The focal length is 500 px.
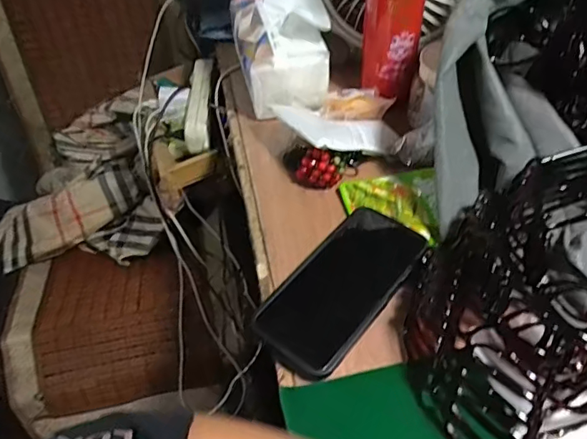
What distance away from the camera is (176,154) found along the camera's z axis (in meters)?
0.742

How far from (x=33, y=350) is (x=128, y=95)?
54.2 centimetres

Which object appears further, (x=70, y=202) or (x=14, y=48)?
(x=14, y=48)

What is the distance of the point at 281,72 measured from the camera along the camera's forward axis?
1.838 feet

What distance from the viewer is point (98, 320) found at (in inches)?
33.53

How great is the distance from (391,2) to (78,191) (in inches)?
27.70

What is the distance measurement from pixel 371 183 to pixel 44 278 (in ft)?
2.352

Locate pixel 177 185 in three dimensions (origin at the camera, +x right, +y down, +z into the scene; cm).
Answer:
(-16.5, -4.9, 70.6)

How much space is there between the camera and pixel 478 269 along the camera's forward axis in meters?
0.387

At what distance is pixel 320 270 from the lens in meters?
0.433

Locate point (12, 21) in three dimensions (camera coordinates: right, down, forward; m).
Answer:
(-0.593, -0.419, 1.046)

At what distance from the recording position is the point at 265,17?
1.923 feet

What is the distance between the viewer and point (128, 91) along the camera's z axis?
3.479 ft

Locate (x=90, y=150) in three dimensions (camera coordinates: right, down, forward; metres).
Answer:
(-0.433, -0.148, 1.059)

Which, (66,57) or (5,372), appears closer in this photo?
(5,372)

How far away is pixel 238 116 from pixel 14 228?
611mm

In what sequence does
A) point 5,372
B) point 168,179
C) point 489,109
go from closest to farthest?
point 489,109 → point 168,179 → point 5,372

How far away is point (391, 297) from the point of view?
41.6 centimetres

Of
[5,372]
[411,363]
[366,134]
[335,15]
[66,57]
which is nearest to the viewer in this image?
[411,363]

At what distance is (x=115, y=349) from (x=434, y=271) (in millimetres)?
624

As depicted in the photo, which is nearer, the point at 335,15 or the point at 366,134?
the point at 366,134

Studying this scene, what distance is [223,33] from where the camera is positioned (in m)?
0.757

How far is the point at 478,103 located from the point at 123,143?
76.4 centimetres
